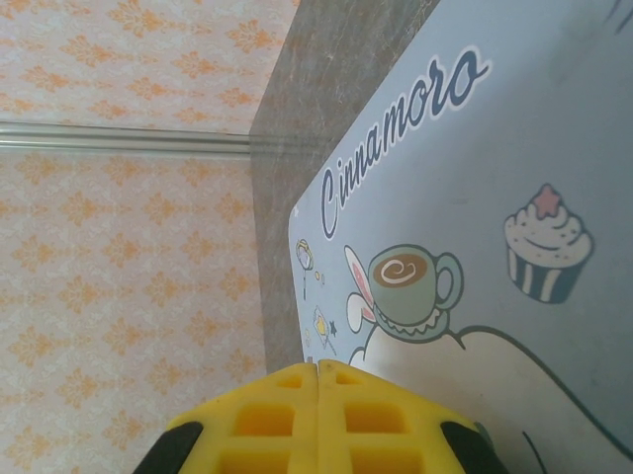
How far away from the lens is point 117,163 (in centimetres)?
66.8

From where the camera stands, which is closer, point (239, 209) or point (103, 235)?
point (103, 235)

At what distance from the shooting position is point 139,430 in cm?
60.3

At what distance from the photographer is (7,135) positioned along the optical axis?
600 millimetres

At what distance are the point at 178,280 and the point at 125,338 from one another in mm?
121

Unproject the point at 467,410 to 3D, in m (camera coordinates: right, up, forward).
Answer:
(0.031, -0.037, 0.080)

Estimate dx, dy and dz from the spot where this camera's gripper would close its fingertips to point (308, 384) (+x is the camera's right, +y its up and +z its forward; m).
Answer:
(-0.003, 0.005, -0.016)

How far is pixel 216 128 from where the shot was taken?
27.08 inches

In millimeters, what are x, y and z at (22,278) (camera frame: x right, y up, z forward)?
(-460, -70, 591)

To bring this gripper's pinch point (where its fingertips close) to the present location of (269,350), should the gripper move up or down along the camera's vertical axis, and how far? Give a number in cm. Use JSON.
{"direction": "down", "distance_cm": 14.2}

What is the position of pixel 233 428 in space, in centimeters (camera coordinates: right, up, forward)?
(-1.5, -3.3, 6.6)

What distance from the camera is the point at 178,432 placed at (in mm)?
61

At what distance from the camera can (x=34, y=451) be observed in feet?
1.822

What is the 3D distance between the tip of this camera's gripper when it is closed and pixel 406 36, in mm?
198

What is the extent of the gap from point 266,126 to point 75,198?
353mm

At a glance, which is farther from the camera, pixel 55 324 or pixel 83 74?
pixel 55 324

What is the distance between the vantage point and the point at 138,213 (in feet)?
2.182

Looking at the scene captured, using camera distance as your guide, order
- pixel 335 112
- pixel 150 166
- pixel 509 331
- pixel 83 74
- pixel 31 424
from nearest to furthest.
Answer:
1. pixel 509 331
2. pixel 335 112
3. pixel 83 74
4. pixel 31 424
5. pixel 150 166

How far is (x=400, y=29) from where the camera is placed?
0.223 metres

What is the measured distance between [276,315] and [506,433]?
48.0 cm

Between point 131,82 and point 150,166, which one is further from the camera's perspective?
point 150,166

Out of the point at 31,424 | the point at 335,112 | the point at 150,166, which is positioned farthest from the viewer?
the point at 150,166

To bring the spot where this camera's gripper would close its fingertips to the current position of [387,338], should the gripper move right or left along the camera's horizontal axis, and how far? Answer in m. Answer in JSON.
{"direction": "right", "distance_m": 0.018}

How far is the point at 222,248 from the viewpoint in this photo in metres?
0.699

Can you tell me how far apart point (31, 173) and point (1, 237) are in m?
0.111

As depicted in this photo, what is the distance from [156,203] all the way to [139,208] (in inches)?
1.13

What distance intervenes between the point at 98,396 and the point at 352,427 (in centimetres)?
66.4
